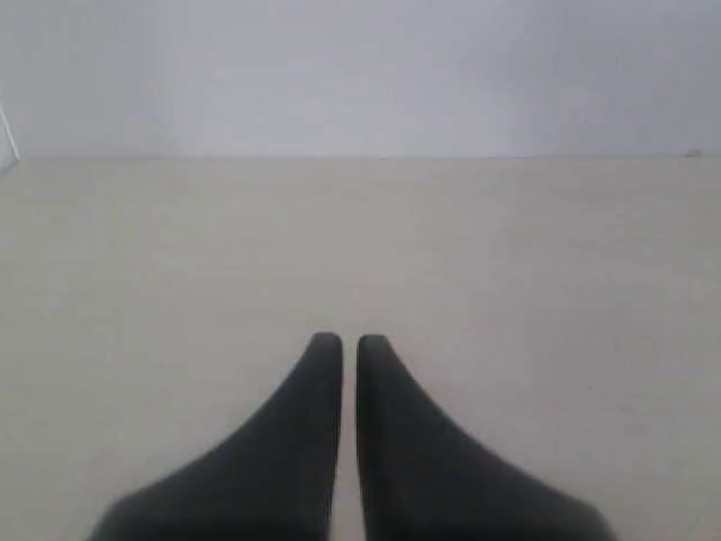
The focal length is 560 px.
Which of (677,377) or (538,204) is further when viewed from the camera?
(538,204)

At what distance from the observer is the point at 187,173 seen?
63.6cm

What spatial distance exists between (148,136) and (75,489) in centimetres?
42.4

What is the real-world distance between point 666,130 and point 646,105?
1.64 inches

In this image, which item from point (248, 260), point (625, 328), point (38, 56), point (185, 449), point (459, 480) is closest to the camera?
point (459, 480)

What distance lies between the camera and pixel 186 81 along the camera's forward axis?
1.931ft

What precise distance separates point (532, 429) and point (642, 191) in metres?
0.358

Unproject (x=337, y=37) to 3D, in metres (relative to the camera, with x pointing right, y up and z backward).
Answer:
(-0.023, 0.237, -0.560)

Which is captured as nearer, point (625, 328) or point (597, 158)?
point (625, 328)

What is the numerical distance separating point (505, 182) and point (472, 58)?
0.135m

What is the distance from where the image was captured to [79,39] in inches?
22.17

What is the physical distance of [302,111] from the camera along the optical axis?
0.607 m

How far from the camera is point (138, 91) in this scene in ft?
1.954

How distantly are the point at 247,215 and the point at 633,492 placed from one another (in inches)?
15.68

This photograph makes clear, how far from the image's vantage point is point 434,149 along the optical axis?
24.96 inches

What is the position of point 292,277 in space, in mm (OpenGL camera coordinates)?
(-57, -6, -470)

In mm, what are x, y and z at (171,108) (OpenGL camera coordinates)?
(-206, 177, -607)

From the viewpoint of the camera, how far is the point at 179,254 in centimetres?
50.0

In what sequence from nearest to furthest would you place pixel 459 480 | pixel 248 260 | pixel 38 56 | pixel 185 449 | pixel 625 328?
pixel 459 480, pixel 185 449, pixel 625 328, pixel 248 260, pixel 38 56

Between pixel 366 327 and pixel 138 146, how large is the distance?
384 mm

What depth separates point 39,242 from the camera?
519mm

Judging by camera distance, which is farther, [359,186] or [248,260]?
[359,186]

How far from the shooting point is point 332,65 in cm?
57.7
